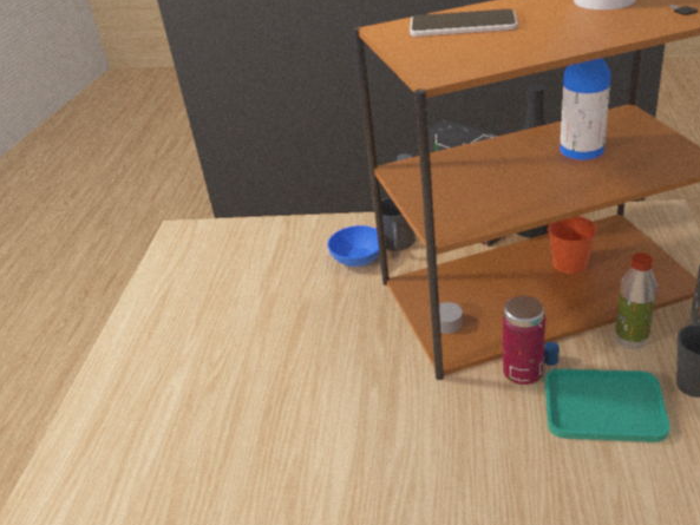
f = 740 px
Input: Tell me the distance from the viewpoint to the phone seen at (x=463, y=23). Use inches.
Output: ~40.7in
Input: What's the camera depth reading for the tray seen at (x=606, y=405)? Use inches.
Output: ~42.5in
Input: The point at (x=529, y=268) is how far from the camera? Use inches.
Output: ~52.9in
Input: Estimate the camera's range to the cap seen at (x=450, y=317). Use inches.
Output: ~48.2in
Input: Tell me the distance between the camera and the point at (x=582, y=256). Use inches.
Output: ~50.8in
